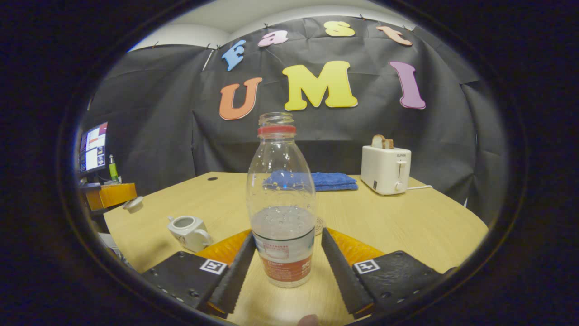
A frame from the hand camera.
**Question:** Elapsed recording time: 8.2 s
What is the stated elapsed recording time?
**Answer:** The stated elapsed recording time is 8.2 s.

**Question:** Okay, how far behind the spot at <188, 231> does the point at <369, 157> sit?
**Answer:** 297mm.

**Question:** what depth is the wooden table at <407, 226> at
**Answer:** 215mm.

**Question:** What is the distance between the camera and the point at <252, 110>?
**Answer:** 710mm.

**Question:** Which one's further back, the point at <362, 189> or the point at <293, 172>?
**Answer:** The point at <362, 189>.

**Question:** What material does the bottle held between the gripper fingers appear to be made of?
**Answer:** Clear plastic

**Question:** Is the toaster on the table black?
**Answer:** No, it is white.

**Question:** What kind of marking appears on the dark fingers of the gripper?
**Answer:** Black-and-white square fiducial markers

